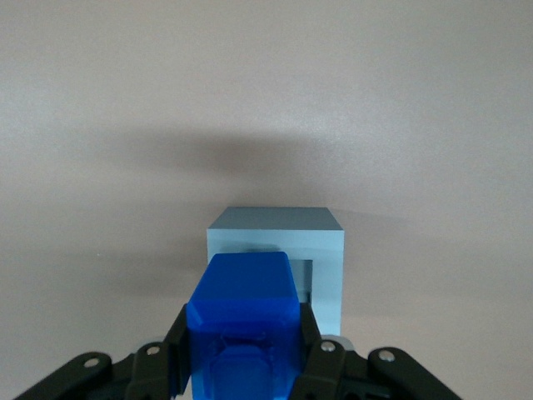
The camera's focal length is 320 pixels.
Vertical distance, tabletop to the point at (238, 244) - 0.08 metres
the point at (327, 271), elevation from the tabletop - 0.08 metres
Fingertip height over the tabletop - 0.14 metres
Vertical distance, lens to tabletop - 0.28 metres
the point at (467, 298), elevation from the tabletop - 0.00 metres
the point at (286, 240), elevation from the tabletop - 0.08 metres
